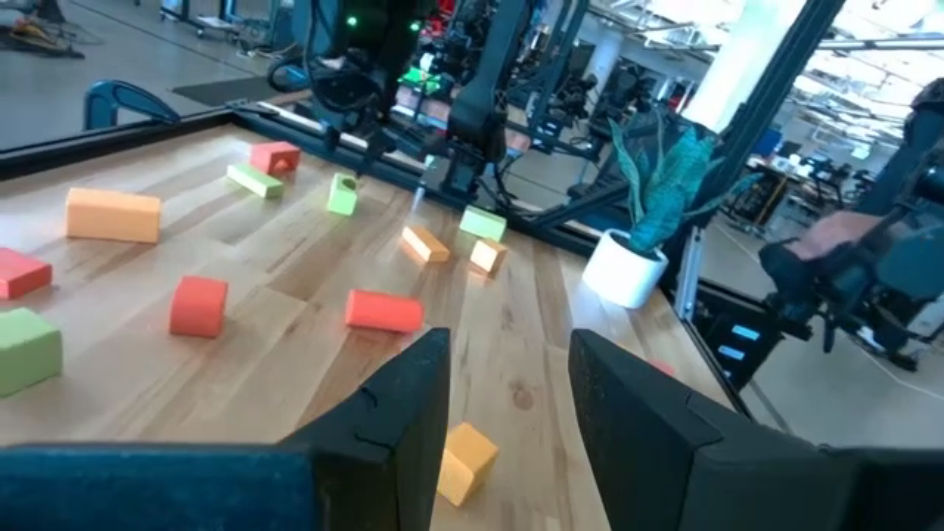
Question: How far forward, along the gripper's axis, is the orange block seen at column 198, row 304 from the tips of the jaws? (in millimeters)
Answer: 195 mm more.

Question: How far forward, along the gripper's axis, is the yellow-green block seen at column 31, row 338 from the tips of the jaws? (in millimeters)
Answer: 122 mm more.

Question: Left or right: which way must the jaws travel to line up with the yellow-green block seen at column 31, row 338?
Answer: It's left for the yellow-green block seen at column 31, row 338.

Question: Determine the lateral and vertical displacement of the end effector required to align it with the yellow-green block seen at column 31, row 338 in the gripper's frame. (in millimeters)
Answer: The gripper should go 242 mm to the left and 63 mm down.

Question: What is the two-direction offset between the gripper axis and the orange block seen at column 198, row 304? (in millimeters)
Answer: The alignment correction needed for the orange block seen at column 198, row 304 in the gripper frame is 197 mm to the left and 76 mm down.

